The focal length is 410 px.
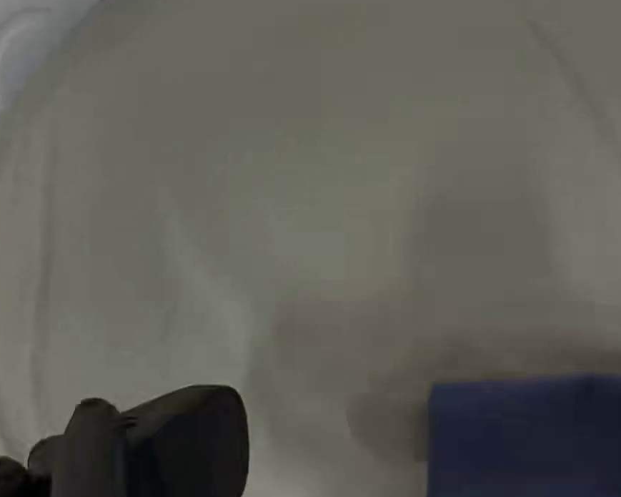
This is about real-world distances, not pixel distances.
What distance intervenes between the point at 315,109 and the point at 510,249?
133 mm

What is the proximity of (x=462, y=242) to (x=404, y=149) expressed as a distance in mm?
57

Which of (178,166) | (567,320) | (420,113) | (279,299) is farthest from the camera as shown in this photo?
(178,166)

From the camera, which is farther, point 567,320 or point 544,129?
point 544,129

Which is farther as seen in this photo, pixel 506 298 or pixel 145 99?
pixel 145 99

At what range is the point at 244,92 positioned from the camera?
0.254 m

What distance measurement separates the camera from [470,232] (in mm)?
140

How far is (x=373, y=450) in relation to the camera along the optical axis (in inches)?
4.66

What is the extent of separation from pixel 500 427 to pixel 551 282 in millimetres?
52

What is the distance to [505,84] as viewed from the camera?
17.2cm

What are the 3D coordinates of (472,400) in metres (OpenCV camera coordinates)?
(0.046, 0.048, 0.112)

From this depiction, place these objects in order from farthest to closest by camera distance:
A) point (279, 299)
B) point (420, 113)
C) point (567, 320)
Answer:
point (420, 113) → point (279, 299) → point (567, 320)

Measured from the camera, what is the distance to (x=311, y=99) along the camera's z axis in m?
0.221

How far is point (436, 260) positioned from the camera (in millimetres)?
141

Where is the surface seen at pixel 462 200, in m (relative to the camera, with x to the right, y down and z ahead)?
(0.058, -0.018, 0.148)

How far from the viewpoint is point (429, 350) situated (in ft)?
0.413

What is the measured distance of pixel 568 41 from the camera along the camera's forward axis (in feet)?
0.565

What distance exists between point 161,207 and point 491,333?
0.184 m

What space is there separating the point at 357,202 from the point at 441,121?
2.22 inches

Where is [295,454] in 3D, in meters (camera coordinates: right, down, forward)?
(-0.009, 0.068, 0.128)

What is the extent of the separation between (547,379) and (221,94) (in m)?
0.253

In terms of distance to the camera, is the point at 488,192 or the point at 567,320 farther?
the point at 488,192

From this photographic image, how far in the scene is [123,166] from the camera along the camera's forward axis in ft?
0.884
